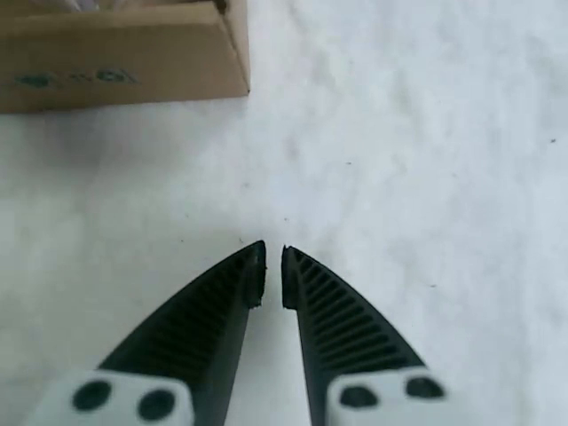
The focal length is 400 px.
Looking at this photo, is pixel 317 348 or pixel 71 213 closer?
pixel 317 348

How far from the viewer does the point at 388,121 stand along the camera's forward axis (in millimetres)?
156

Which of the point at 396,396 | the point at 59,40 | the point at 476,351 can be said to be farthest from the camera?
the point at 476,351

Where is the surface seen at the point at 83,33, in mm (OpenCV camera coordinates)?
(-53, -46, 102)

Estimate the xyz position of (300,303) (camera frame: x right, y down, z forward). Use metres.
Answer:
(0.002, 0.025, 0.112)

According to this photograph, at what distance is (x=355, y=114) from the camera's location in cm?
15.6

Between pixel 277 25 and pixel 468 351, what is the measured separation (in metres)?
0.144

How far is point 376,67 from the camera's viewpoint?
158 millimetres

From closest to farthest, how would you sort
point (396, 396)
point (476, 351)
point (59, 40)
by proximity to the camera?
point (396, 396)
point (59, 40)
point (476, 351)

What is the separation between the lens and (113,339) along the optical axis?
15.1cm

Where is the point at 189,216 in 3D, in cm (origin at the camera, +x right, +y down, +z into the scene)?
(-4.0, 0.1, 15.5)

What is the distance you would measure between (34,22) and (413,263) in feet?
0.452

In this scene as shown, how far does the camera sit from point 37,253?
154 millimetres

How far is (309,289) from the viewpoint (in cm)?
11.5

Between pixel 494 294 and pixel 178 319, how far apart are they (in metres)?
0.113

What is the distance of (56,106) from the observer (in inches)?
6.07

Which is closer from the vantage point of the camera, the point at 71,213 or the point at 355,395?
the point at 355,395

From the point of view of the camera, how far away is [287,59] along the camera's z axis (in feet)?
0.524

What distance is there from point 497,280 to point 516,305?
0.011 meters

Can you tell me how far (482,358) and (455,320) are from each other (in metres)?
0.016

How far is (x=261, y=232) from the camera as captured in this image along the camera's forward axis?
0.153 metres

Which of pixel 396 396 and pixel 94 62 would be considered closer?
pixel 396 396

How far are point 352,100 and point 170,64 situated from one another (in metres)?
0.070
